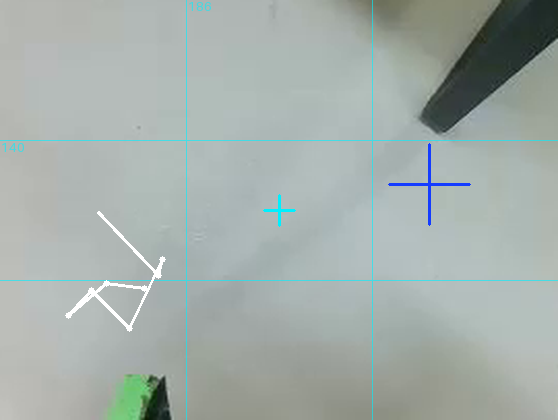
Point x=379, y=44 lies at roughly 0.265 meters from the camera.
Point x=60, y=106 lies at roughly 0.257 meters from the camera.
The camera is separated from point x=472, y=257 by 0.260 meters.
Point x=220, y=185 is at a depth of 0.258 meters.
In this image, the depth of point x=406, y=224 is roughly 0.260 meters.
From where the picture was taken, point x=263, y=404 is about 0.251 meters away.
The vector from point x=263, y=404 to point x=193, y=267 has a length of 0.053 meters.
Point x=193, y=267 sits 0.255 meters from the camera.
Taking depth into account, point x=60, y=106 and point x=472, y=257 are 0.157 meters apart.
